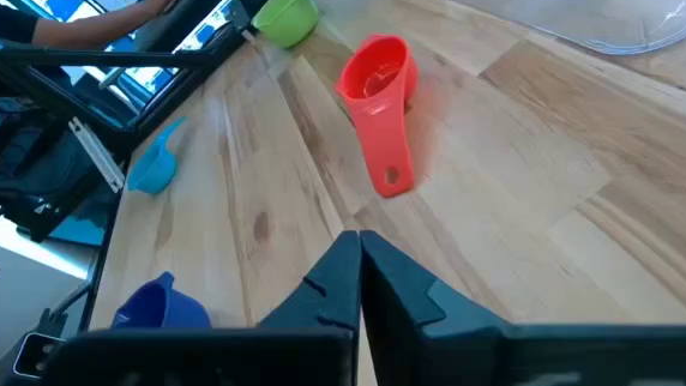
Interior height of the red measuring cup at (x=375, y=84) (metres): 0.024 m
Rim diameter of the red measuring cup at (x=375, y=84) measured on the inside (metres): 0.056 m
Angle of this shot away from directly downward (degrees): 51°
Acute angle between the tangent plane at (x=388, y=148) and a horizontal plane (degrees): 20°
